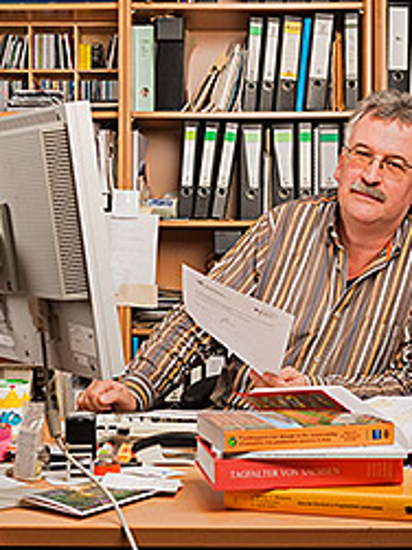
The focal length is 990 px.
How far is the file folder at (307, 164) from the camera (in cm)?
310.5
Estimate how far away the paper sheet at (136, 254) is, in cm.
269.1
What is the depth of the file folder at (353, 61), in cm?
309.8
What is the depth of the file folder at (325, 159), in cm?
310.5
